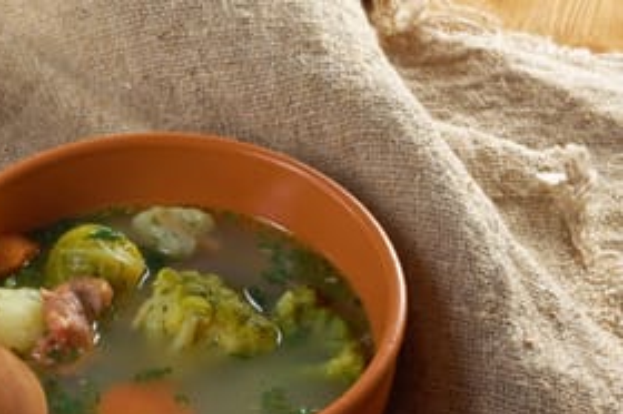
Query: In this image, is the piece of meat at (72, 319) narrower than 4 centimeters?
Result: Yes.
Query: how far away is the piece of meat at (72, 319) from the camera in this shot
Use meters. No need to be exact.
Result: Somewhere near 0.72 meters.
